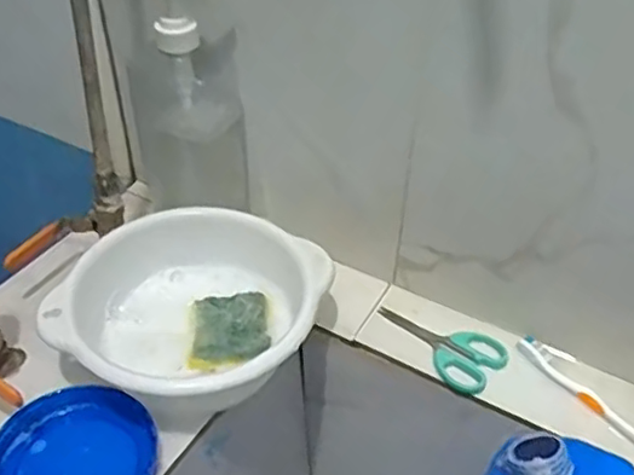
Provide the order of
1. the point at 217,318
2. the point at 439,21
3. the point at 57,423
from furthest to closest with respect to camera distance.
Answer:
1. the point at 217,318
2. the point at 57,423
3. the point at 439,21

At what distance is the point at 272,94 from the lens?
620 millimetres

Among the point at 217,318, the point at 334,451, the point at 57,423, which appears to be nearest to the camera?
the point at 57,423

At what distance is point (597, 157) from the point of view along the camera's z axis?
0.507 meters

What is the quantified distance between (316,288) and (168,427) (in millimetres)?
160

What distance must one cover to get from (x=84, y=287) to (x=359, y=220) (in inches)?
10.00

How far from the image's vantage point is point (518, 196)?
0.568 m

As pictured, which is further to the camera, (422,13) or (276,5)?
(276,5)

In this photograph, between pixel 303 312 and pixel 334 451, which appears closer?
pixel 303 312

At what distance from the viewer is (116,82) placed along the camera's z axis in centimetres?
72.6

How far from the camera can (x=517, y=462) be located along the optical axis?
442 mm

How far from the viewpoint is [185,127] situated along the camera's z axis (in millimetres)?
626

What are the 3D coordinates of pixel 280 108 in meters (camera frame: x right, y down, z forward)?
(-0.032, -0.114, 0.623)

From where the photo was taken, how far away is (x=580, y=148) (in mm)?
512

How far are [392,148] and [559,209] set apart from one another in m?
0.145

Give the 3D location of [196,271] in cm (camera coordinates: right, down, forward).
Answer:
(-11.3, 3.2, 66.0)

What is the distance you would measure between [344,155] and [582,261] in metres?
0.220

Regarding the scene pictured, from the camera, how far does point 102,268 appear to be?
608 millimetres

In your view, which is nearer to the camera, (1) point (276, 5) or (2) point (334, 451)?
(1) point (276, 5)

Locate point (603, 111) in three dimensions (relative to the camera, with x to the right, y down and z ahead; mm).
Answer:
(197, -87, 484)

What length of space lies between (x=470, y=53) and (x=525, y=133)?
2.89 inches

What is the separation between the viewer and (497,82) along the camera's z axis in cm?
51.4

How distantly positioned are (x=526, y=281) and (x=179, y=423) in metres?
0.316
